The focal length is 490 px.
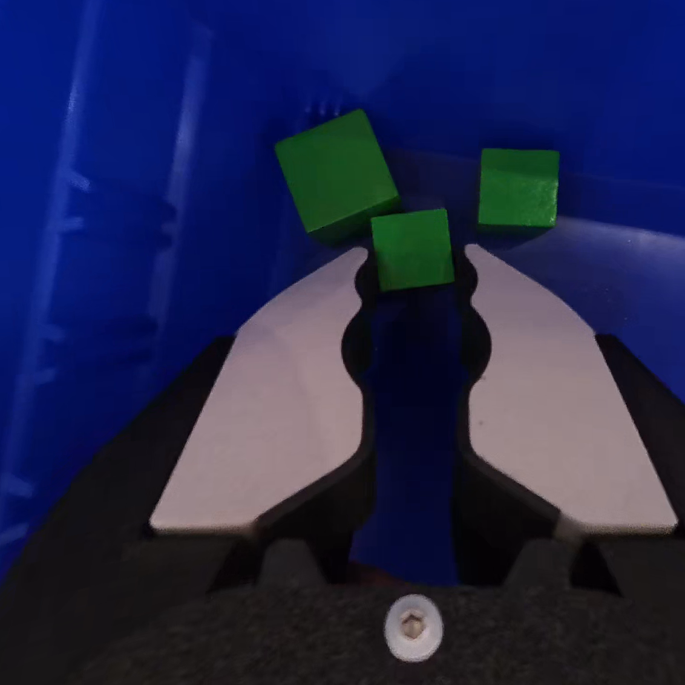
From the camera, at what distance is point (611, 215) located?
0.132m

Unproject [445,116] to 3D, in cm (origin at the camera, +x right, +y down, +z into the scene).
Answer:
(2.7, -5.8, 11.5)

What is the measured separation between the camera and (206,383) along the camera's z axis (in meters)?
0.089

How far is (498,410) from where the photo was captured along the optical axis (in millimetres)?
77

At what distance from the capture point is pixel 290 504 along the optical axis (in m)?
0.069

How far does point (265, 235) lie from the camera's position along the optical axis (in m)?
0.139

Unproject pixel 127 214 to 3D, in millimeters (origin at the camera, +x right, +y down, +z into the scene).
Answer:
(-36, -23, 91)

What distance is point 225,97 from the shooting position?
106 millimetres

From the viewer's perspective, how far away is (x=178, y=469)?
0.249 ft

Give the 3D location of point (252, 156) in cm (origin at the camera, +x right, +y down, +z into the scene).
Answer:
(-2.1, -4.7, 12.1)

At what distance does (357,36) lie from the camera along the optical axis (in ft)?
0.298

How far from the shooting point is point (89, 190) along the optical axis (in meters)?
0.082
